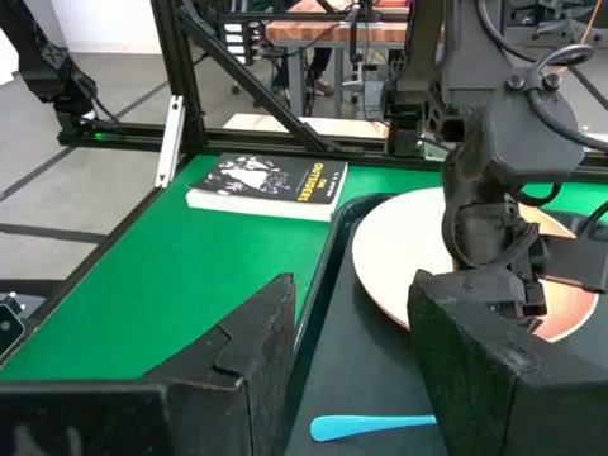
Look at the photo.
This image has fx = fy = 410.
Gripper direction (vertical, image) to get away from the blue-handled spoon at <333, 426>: up.
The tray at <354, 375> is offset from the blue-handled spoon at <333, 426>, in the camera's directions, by 19 millimeters right, 27 millimeters up and 37 millimeters forward.
